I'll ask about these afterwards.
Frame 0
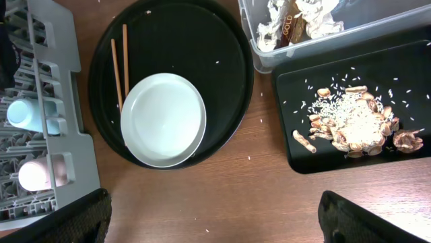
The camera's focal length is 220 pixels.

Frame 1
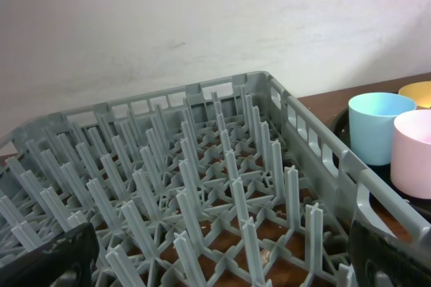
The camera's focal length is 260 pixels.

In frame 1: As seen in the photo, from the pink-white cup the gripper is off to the left.
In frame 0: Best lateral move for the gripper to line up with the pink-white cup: left.
